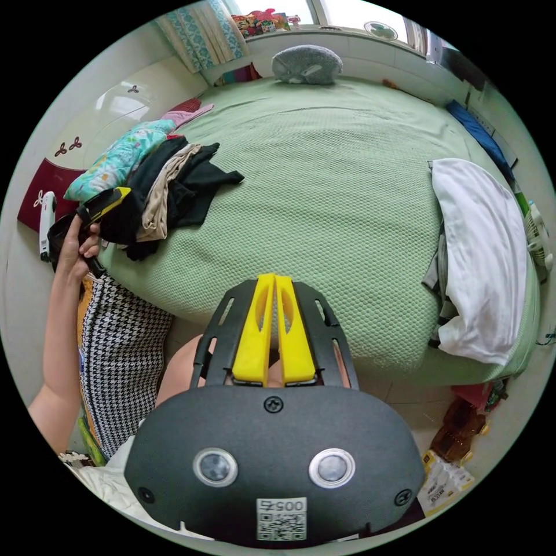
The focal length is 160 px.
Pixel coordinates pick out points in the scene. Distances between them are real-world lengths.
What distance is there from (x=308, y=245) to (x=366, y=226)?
0.118 metres

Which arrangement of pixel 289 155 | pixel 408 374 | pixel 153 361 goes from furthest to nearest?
pixel 153 361 > pixel 289 155 > pixel 408 374

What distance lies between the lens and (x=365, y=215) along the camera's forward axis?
269mm

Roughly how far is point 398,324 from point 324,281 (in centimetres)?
14.8

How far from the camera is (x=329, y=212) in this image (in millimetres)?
289

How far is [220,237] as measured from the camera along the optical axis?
331 mm

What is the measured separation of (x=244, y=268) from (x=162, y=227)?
262mm

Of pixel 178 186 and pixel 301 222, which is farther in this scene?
pixel 178 186

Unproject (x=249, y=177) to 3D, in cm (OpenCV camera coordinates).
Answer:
(-7.2, -25.7, 35.0)

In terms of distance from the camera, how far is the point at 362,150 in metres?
0.304

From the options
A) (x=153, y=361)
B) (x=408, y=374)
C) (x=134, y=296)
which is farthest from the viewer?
(x=153, y=361)

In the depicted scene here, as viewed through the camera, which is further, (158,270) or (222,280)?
(158,270)

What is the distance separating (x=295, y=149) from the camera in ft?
1.121

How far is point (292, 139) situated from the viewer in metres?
0.350

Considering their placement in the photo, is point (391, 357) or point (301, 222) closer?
point (391, 357)

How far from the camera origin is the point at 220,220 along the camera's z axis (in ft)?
1.123

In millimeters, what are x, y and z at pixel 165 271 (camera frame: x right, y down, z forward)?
(-298, -26, 362)

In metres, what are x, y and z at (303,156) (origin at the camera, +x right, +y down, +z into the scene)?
(0.062, -0.315, 0.334)

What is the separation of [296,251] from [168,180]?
398 millimetres

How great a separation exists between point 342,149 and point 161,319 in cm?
110.1

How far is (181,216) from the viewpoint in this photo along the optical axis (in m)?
0.363

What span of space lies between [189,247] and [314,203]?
1.004 ft

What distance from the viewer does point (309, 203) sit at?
302mm
